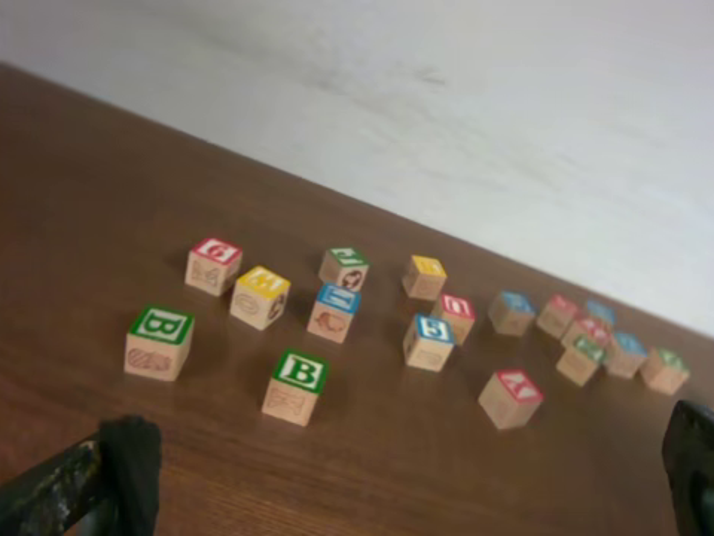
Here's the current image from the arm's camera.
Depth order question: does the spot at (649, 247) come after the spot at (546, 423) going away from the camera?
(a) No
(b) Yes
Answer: b
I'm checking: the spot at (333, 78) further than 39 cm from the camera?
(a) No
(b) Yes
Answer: b
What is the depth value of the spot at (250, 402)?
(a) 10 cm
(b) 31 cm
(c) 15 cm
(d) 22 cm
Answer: b
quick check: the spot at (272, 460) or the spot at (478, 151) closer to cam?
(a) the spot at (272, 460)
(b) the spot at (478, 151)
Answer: a
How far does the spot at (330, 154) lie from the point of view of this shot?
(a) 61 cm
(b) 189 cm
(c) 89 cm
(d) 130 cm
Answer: a
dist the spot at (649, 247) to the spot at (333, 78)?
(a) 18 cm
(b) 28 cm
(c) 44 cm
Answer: c
